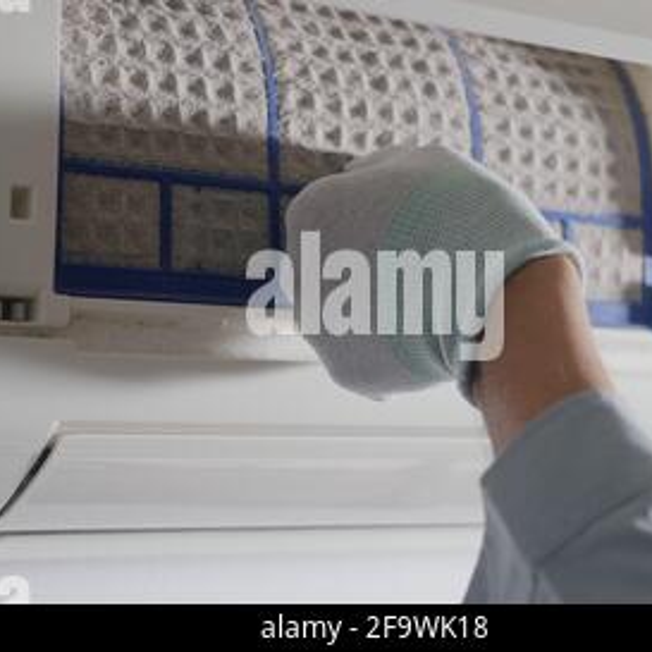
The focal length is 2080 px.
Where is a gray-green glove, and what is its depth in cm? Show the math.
Location: (423, 228)
Edge pixels: (337, 380), (471, 161)
Apparent span = √((471 − 337)² + (380 − 161)²) = 257 px
Real span ≈ 11.8 cm
Depth = focal length × real span / apparent span = 2080 × 11.8 / 257 = 95.5 cm
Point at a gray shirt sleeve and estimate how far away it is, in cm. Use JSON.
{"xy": [600, 519], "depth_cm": 87.8}
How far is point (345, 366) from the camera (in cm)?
96.7
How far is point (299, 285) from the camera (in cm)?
97.1
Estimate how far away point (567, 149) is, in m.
1.085
